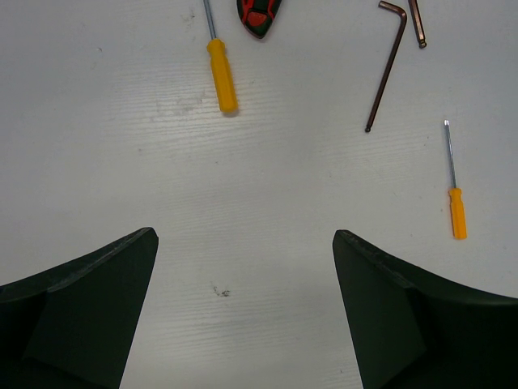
(1) Reading the photo row by row from the top, which of the smaller orange screwdriver seen at [456, 194] or the red-and-black handle seen at [257, 14] would you reach first? Return JSON.
Solution: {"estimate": "the red-and-black handle"}
(2) Would a coin placed midway between the red-and-black handle seen at [257, 14] and the smaller orange screwdriver seen at [456, 194] be on the right of the smaller orange screwdriver seen at [456, 194] in the photo? Return JSON.
Solution: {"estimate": "no"}
(3) If you scanned the image starting at its left edge, which would you reach last, the smaller orange screwdriver seen at [456, 194] or the red-and-black handle seen at [257, 14]? Return JSON.
Solution: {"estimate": "the smaller orange screwdriver"}
